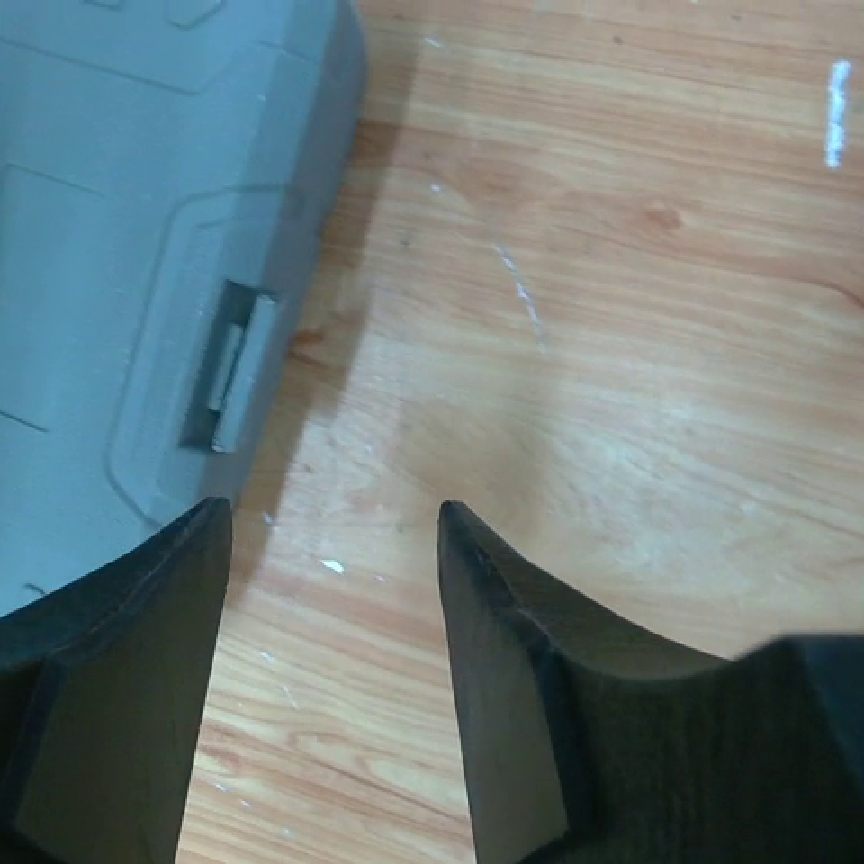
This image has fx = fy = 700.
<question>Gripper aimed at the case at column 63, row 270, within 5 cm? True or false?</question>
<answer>false</answer>
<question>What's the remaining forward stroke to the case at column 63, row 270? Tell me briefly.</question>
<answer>6.7 cm more.</answer>
